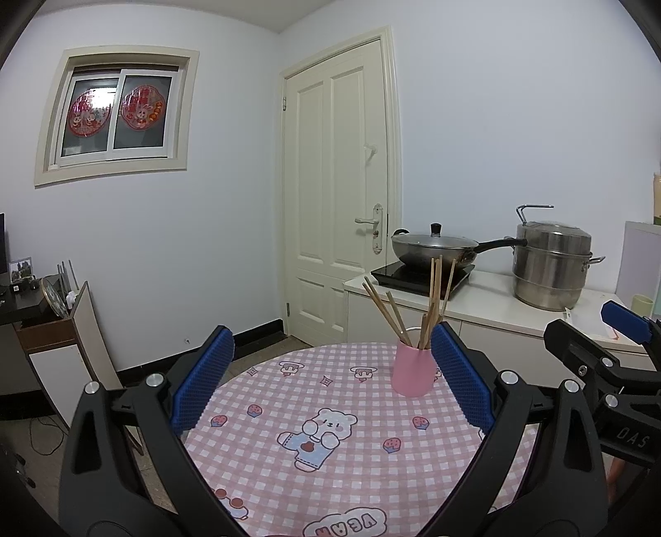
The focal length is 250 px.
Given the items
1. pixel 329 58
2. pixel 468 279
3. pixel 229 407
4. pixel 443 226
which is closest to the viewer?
pixel 229 407

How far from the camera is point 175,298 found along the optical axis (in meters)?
1.36

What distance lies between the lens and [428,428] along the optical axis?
31.3 cm

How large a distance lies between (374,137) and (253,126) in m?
0.92

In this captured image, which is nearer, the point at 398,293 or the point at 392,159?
the point at 398,293

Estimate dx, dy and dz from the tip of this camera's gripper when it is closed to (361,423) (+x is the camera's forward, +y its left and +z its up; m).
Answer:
(0.211, -0.046, -0.234)

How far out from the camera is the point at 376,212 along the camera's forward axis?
1277 millimetres

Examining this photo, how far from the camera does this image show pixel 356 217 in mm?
1381

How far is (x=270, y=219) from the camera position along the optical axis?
1821 mm

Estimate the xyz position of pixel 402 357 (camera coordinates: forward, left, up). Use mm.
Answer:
(398, -118, -174)

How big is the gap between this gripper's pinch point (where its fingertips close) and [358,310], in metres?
0.70

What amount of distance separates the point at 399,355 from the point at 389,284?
1.297 ft

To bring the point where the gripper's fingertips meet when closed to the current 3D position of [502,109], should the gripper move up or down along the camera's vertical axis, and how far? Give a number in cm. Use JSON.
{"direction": "up", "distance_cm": 64.2}

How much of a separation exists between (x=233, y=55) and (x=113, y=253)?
5.112ft

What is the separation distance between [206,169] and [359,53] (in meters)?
1.18

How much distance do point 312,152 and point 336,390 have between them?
4.680 ft

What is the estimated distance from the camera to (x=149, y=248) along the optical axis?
1.22 m

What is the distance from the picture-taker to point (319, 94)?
140.8cm

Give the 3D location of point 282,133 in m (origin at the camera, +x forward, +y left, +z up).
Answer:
(1.682, 0.364, 0.876)

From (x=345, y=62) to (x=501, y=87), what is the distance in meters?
0.93

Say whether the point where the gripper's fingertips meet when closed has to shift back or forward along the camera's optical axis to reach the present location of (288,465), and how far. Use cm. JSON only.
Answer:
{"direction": "forward", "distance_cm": 12.5}

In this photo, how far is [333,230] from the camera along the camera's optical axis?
1510 millimetres

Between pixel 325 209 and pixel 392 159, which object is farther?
pixel 325 209

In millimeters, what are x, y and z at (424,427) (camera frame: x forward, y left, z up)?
(317, -145, -273)

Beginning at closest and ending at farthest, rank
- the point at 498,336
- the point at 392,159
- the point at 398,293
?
the point at 498,336 < the point at 398,293 < the point at 392,159

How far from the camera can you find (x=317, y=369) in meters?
0.49

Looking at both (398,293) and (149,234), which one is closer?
(398,293)
